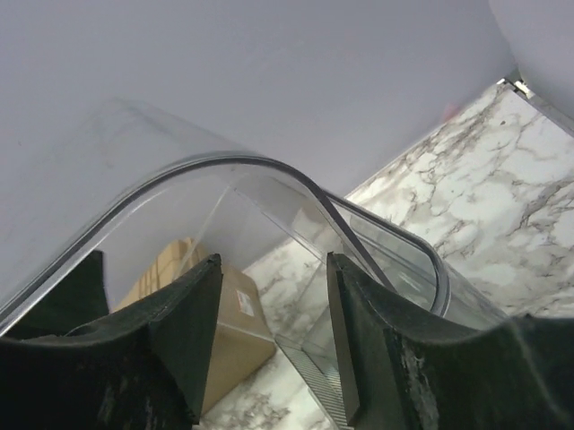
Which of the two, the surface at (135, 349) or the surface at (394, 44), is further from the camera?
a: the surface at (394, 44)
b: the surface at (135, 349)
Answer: a
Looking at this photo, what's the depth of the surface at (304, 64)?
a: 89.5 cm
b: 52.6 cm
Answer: b
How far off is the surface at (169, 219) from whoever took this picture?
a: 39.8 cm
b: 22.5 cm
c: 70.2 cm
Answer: c
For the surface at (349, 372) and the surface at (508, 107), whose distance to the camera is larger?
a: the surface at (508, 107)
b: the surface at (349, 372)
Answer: a
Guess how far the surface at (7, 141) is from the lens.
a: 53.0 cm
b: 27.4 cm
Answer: a
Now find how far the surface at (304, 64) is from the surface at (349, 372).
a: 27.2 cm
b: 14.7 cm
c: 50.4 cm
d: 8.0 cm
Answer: c
